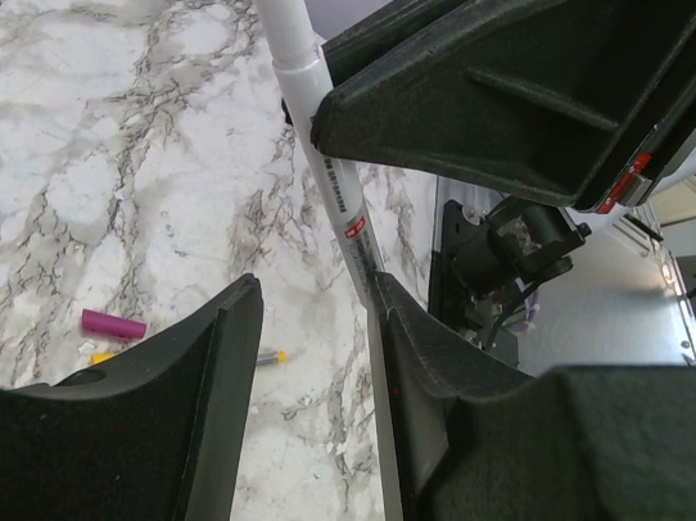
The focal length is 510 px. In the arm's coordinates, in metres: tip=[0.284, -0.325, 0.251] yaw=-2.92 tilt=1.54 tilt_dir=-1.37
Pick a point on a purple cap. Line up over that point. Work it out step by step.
Purple cap: at (96, 322)
Spot straight below the gripper: (313, 283)
Gap right in the image: about -0.037 m
Gap up in the image: about 0.071 m, after correcting for the viewing angle (in raw pixels, the point is below the landing spot)
Image right, in the arm's axes = (cos(yaw), sin(yaw)) = (cos(-2.92), sin(-2.92)) = (-0.976, -0.220)
Image up, in the arm's axes = (-sin(yaw), cos(yaw)) = (0.220, -0.976)
Move = gap right * image right + gap up * image up = -0.037 * (-0.976, -0.220) + 0.071 * (0.220, -0.976) = (0.052, -0.061) m
Goal = tip + move = (0.284, -0.325) + (0.052, -0.061) = (0.336, -0.386) m
Length of the move = sqrt(0.052^2 + (-0.061)^2) = 0.080 m
Lined up before the move (within 0.02 m)? 0.080 >= 0.02, so no
